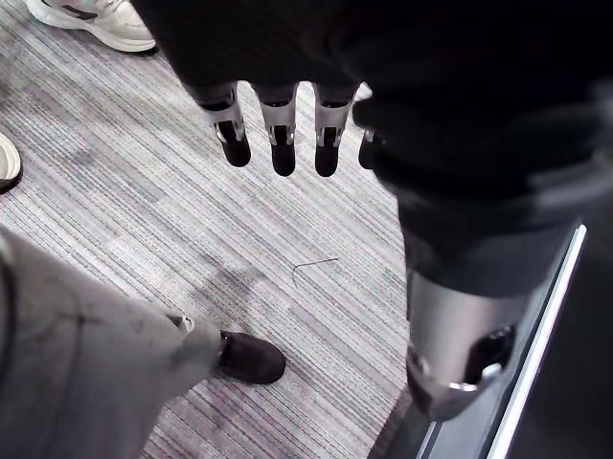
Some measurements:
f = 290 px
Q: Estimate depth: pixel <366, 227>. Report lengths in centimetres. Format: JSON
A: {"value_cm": 61}
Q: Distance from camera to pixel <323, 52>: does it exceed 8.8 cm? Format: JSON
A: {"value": false}
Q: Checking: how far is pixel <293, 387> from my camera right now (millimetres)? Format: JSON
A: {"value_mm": 481}
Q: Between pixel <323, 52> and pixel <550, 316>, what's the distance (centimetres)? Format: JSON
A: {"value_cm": 57}
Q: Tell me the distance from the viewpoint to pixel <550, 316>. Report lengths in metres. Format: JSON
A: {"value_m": 0.46}
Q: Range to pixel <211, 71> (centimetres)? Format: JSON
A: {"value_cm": 8}
